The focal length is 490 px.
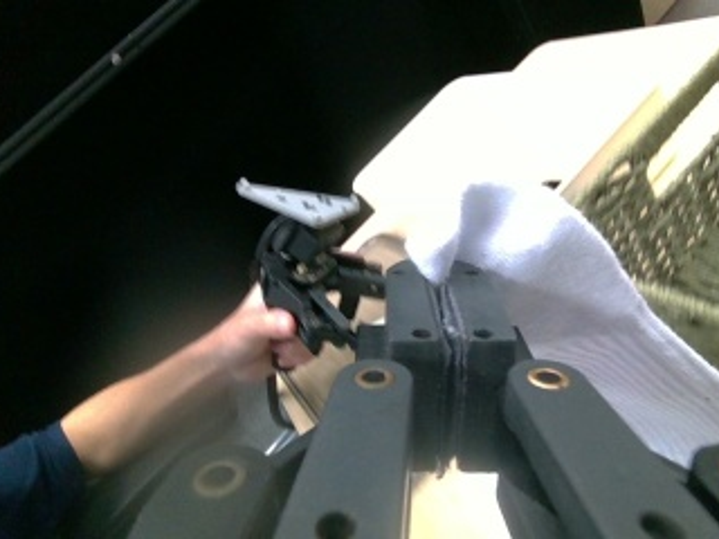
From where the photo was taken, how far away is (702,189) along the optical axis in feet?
0.98

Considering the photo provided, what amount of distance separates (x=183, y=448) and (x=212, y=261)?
36.44 inches

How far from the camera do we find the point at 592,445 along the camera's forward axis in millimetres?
55

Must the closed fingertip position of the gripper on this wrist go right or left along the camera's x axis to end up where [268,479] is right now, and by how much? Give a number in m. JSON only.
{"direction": "left", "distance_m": 0.025}

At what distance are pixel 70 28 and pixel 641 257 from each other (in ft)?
4.10

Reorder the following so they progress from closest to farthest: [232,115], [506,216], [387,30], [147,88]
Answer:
1. [506,216]
2. [147,88]
3. [232,115]
4. [387,30]

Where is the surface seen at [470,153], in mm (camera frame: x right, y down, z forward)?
(124, -129, 535)

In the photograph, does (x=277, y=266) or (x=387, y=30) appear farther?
(x=387, y=30)

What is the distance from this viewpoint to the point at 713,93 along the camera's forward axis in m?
0.41

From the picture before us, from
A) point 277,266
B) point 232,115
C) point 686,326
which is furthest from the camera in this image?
point 232,115

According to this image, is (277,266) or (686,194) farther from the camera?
(277,266)

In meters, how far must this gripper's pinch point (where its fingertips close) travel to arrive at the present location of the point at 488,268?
0.02

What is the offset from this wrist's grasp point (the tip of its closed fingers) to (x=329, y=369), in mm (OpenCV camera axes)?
(-45, 93, 384)

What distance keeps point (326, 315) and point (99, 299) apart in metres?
1.12

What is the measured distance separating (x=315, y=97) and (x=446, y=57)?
1.464ft

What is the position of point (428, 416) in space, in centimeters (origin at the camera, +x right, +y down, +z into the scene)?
(1.2, 2.5, 8.2)

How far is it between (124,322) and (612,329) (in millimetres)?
1386

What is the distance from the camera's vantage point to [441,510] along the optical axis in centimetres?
32.0

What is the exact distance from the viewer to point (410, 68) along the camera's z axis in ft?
4.76

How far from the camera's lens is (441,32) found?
146.0 centimetres

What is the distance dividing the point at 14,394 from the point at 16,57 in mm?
797

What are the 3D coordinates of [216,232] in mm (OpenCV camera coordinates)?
(-386, -101, 1350)

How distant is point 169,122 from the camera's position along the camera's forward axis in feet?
4.02

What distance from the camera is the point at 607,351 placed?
0.13 metres

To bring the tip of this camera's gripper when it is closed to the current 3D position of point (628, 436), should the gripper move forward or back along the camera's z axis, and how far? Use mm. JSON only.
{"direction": "back", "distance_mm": 56}

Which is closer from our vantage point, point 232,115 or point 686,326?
point 686,326

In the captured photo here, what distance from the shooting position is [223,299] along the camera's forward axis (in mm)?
1408
